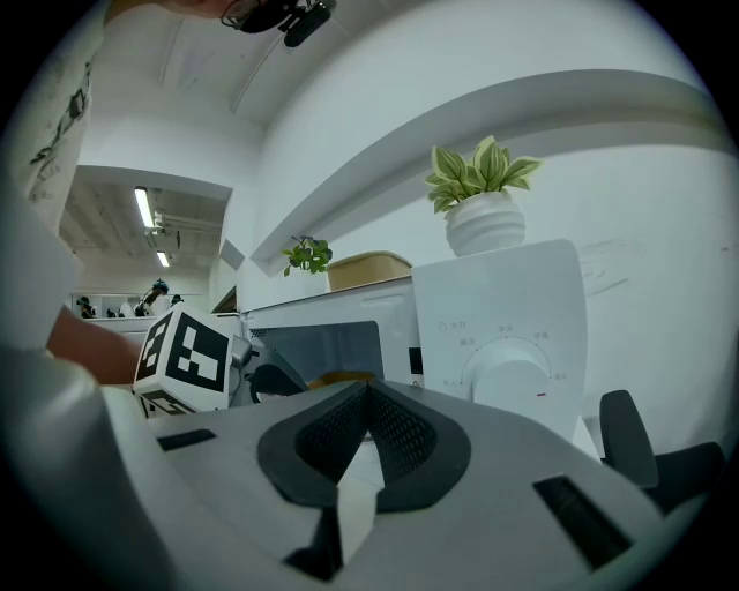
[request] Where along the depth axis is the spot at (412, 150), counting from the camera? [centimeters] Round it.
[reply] 46
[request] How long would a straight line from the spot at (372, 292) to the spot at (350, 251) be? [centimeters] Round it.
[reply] 58
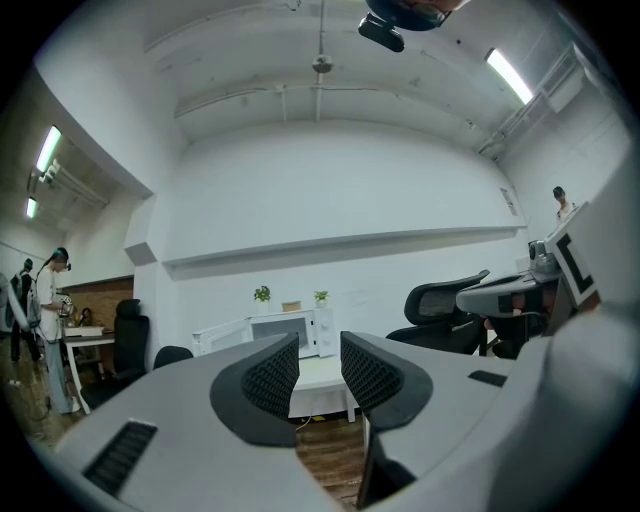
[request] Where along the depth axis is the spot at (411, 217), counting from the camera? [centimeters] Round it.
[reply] 118
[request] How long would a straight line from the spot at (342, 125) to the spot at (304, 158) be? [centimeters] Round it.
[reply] 79
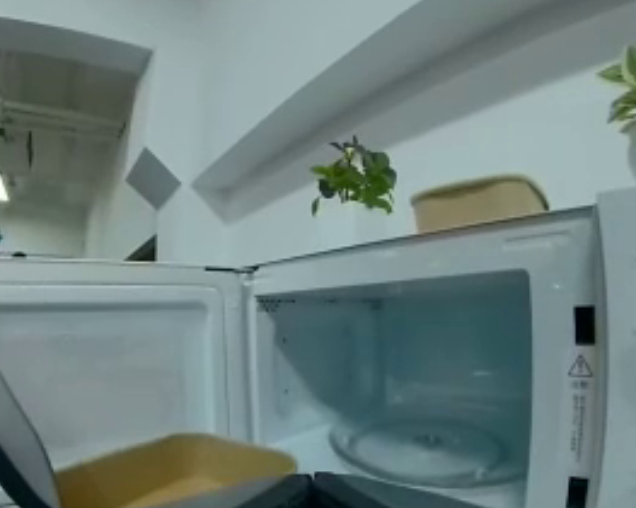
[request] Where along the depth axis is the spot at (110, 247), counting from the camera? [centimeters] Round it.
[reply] 330
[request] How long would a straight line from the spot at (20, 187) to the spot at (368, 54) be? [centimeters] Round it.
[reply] 526
